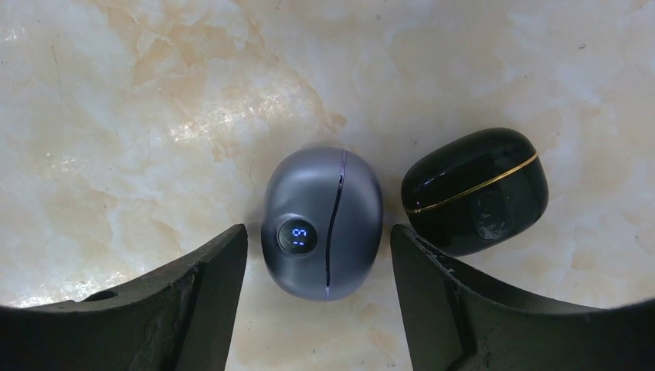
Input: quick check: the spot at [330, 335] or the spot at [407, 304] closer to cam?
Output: The spot at [407, 304].
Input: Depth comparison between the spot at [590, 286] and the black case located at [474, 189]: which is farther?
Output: The spot at [590, 286].
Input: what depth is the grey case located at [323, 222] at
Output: 12.1 centimetres.
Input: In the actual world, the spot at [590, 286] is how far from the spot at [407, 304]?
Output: 10.4 centimetres.
